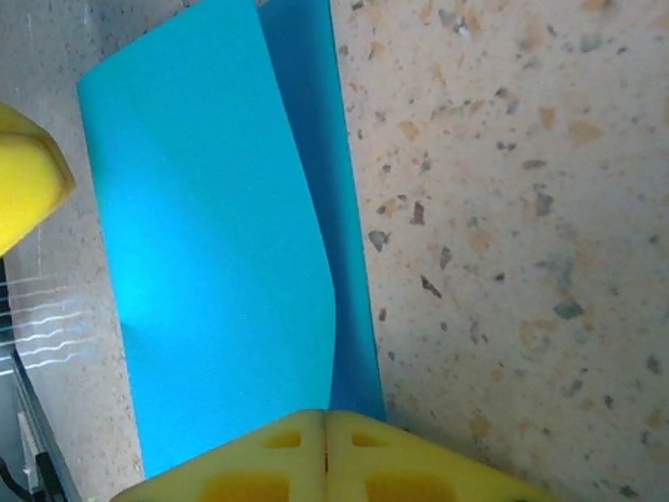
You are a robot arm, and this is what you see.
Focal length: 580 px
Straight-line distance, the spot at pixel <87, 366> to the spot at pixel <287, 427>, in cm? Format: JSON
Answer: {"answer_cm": 24.9}
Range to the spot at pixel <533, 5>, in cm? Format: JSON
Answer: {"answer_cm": 6.0}
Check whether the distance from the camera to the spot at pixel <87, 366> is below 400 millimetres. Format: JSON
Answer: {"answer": true}
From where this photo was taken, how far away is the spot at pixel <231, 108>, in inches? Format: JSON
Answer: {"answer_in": 4.3}
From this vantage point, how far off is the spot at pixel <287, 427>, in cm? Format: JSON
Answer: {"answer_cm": 8.5}
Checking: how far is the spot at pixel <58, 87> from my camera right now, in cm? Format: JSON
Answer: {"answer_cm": 25.8}
